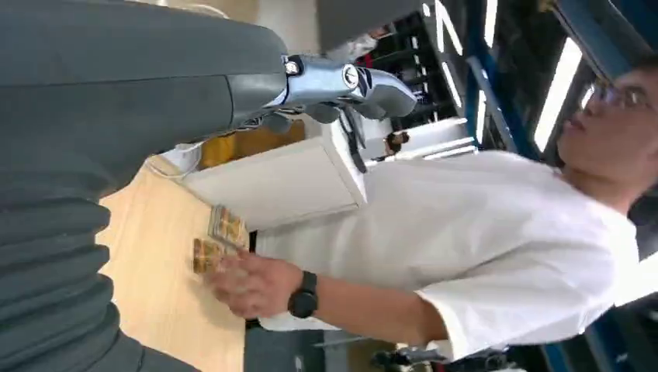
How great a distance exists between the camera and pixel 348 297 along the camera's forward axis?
0.468 metres

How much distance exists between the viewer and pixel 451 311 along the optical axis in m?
0.437

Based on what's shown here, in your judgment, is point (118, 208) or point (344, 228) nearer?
point (118, 208)

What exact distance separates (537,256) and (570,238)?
56mm

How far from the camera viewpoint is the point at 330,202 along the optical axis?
571 millimetres

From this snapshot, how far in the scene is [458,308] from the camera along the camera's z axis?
43.9 cm

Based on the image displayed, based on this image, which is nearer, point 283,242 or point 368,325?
point 368,325

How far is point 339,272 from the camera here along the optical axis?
0.579m

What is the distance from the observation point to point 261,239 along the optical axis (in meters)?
0.668

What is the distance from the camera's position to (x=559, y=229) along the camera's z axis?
19.07 inches

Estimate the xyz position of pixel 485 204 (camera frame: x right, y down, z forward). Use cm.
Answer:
(24.1, 2.6, 53.0)

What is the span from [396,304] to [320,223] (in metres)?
0.222

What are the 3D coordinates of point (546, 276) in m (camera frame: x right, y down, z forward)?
(0.292, 0.122, 0.454)

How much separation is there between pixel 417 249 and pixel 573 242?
0.220m

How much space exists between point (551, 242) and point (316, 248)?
37.3cm

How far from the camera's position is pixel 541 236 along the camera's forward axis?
48.1cm

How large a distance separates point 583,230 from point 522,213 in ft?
0.277

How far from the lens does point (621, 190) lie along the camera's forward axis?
0.527 meters

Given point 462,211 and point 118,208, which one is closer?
point 118,208

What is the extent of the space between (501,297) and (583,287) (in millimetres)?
115

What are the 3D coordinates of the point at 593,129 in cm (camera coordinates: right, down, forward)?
(42.0, -9.4, 53.1)
